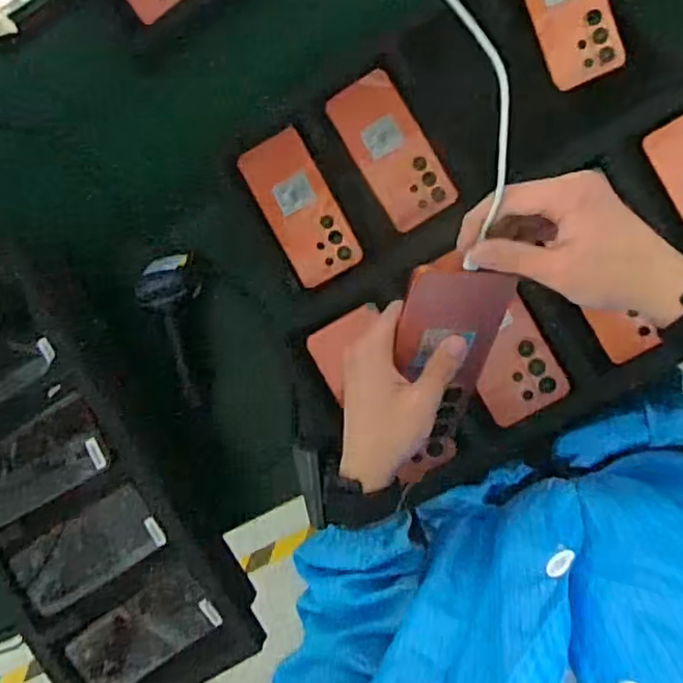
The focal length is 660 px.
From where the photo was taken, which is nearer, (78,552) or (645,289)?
(645,289)

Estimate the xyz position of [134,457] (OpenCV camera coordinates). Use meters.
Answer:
(-0.226, 0.127, 0.726)

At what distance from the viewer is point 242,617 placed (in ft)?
2.379

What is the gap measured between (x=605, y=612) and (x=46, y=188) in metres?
0.692

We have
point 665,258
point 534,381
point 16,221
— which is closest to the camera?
point 665,258

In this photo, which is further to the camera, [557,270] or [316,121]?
[316,121]

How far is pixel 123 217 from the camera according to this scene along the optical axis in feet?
2.512

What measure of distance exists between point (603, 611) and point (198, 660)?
0.524 m

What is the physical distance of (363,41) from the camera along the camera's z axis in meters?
0.756

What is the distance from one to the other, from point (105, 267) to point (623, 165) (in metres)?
0.547

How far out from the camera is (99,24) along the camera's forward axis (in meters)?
0.760

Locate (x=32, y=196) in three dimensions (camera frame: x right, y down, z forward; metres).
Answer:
(-0.343, -0.161, 0.738)

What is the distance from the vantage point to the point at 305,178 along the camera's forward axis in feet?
2.501

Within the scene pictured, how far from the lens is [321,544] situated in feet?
1.585

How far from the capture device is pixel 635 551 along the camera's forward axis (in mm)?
369

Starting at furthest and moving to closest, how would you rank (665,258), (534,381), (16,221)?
(16,221) > (534,381) > (665,258)

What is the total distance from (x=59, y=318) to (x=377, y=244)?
36.0 centimetres

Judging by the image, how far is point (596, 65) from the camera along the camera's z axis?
725 millimetres

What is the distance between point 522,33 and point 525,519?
55.6cm

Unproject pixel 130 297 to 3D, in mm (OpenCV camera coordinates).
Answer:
(-240, -50, 754)

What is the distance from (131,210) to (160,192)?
0.129 feet

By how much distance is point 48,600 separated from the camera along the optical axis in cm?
71.7

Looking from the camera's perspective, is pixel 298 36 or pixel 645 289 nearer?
pixel 645 289
